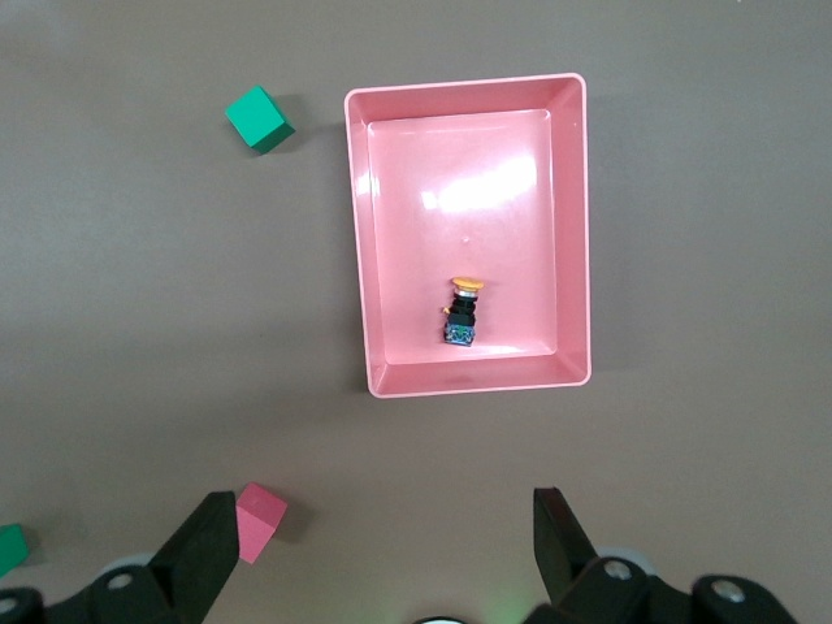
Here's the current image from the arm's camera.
Looking down the gripper's axis, the fingertips are behind the button at (464, 313) by 442 mm.
To line the gripper up with the pink tray at (364, 248), it should move 45 mm left and 85 mm up.
To line the gripper up with the button at (464, 313) in its own frame, it must move 9 mm up.
Relative to the camera, the pink tray at (364, 248) sits at a depth of 553 mm.
The left/right gap between the gripper fingers and the button at (464, 313) measures 70 mm right.
